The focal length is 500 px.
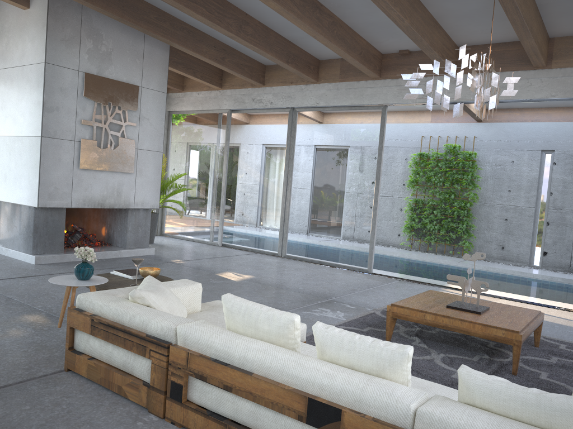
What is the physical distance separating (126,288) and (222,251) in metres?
5.90

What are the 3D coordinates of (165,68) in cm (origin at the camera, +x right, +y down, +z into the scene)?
(-197, -238, 808)

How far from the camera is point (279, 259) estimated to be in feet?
29.1

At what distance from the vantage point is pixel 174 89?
10.4 metres

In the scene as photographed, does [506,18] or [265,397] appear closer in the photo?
[265,397]

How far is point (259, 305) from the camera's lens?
2653 millimetres

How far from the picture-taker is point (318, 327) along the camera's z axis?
93.8 inches

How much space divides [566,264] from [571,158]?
7.09 feet

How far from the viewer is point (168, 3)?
5948 millimetres

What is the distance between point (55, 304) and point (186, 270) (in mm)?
2459

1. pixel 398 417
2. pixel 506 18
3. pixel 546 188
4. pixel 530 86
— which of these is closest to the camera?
pixel 398 417

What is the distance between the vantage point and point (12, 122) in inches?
276

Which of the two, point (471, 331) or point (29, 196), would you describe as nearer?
point (471, 331)

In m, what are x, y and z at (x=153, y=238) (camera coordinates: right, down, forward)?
(-2.56, 0.46, 9.57)

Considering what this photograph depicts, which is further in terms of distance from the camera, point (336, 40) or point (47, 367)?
point (336, 40)

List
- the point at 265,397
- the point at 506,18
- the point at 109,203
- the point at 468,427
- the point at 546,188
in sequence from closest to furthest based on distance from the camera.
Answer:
the point at 468,427 < the point at 265,397 < the point at 506,18 < the point at 109,203 < the point at 546,188

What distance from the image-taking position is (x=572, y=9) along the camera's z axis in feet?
18.5

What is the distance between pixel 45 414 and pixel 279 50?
620 cm

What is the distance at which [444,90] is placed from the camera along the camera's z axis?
7271 mm

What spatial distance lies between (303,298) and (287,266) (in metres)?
2.30

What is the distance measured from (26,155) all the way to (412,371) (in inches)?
228

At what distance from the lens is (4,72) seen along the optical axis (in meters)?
7.14

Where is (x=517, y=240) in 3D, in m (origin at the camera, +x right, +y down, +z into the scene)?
(4.96, 0.56, 10.63)
